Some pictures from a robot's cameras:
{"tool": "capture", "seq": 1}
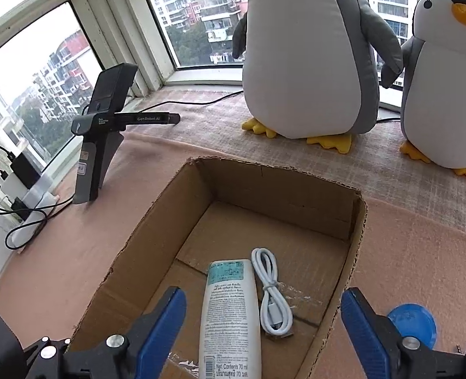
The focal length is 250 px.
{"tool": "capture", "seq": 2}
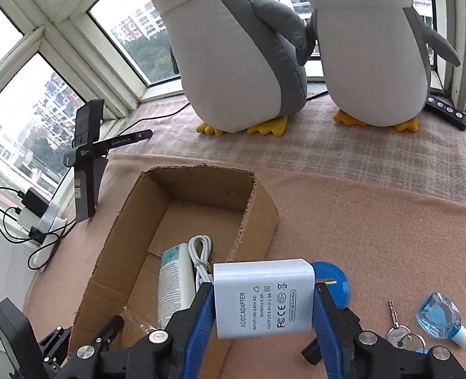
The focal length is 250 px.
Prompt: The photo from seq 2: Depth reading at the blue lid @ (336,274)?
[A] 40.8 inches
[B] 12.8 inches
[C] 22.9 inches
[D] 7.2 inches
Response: [D] 7.2 inches

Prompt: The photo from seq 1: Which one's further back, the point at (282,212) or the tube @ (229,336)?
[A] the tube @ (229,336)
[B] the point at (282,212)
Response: [B] the point at (282,212)

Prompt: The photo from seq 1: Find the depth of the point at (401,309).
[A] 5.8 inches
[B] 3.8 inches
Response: [A] 5.8 inches

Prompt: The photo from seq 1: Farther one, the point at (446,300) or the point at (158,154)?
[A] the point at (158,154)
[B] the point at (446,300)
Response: [A] the point at (158,154)

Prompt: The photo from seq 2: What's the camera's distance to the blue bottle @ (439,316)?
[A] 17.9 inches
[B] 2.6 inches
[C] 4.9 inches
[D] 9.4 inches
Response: [C] 4.9 inches

